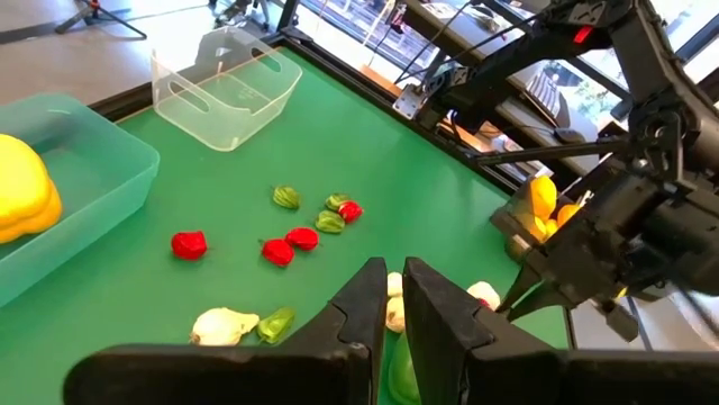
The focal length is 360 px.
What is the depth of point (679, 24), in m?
2.870
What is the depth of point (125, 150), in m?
0.367
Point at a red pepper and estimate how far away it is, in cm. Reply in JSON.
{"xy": [303, 237], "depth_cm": 44.3}
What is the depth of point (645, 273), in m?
0.321
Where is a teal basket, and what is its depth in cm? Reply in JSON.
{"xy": [101, 162], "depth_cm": 38.4}
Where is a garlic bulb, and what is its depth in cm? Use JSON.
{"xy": [220, 326], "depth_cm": 31.8}
